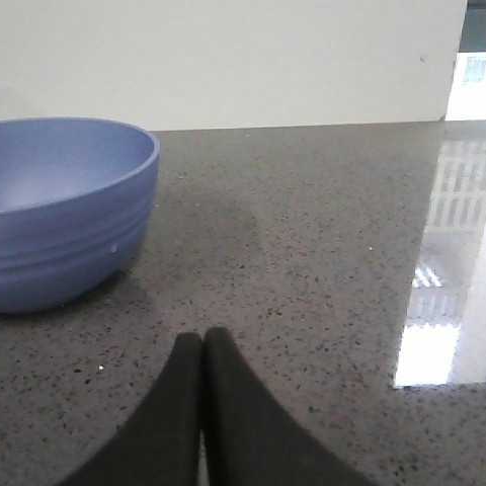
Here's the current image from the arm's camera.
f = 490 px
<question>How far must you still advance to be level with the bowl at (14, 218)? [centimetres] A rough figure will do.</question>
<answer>About 8 centimetres</answer>
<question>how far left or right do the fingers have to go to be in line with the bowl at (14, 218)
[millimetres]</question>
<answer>Left by 72 millimetres</answer>
